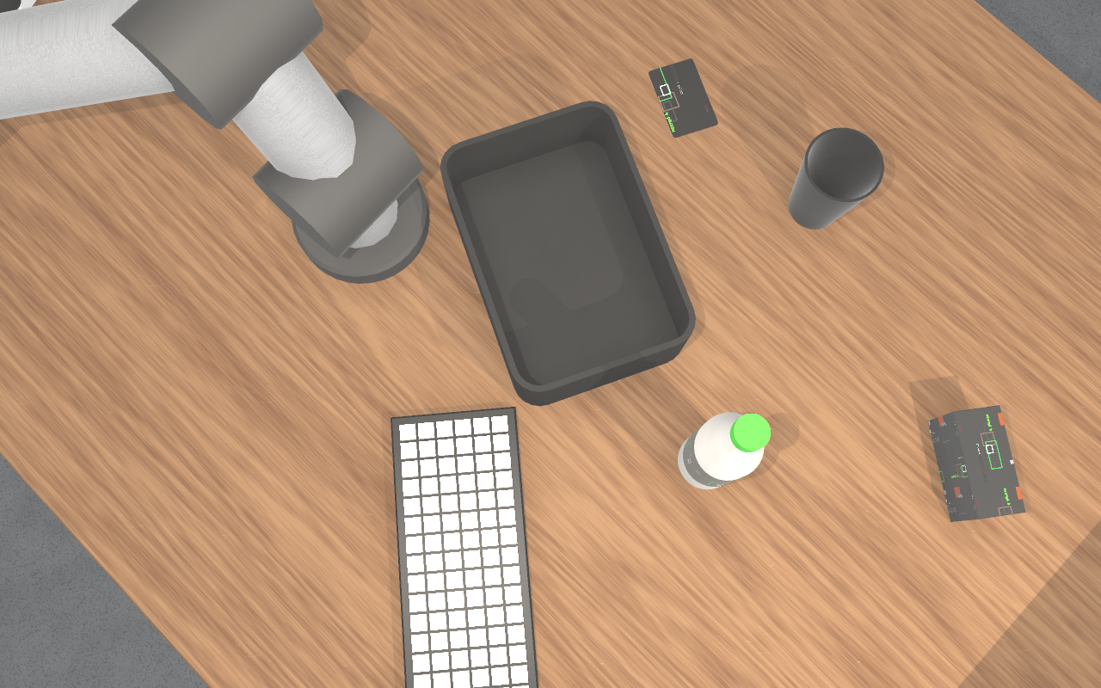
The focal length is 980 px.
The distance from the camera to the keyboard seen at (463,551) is 38.8 inches.
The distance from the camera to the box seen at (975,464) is 37.6 inches.
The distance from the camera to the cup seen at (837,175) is 41.5 inches.
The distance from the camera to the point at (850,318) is 41.6 inches.
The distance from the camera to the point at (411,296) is 41.7 inches.
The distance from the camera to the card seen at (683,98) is 43.7 inches.
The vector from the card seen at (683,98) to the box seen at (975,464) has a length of 19.7 inches.
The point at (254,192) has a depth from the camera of 42.6 inches.
